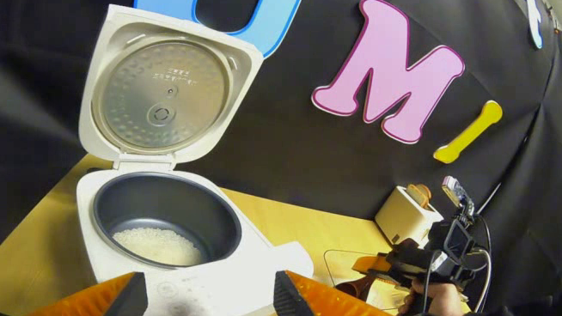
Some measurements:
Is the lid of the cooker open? Yes, the lid of the cooker is open.
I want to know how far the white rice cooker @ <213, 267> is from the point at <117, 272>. 9.2 cm
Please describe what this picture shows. The picture shows an open rice cooker containing some rice on a wooden table, with a toaster and a second gripper device to the right and colourful letters on a dark backdrop behind.
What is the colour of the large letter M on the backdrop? The large letter M is pink.
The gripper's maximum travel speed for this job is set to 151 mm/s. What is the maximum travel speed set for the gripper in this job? 151 mm/s.
